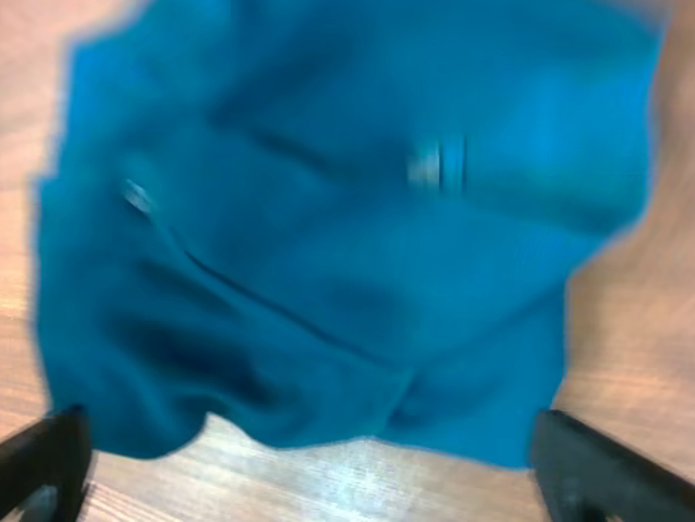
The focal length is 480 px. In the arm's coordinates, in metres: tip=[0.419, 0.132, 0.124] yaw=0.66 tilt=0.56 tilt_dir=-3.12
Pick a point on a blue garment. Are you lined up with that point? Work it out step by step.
Blue garment: at (287, 295)
Going straight down, the gripper lands at: (448, 311)
Gap right in the picture ≈ -0.078 m
Gap up in the picture ≈ 0.001 m
Picture right, in the arm's axes = (cos(yaw), sin(yaw)) = (cos(0.66), sin(0.66)) = (0.790, 0.613)
Picture up, in the arm's axes = (-sin(yaw), cos(yaw)) = (-0.613, 0.790)
Move = gap right × picture right + gap up × picture up = -0.078 × (0.790, 0.613) + 0.001 × (-0.613, 0.790) = (-0.062, -0.047) m
Goal = tip + move = (0.419, 0.132) + (-0.062, -0.047) = (0.357, 0.085) m
Distance to move = √((-0.062)² + (-0.047)²) = 0.078 m
Lined up (within 0.02 m)? 0.078 ≥ 0.02, so no
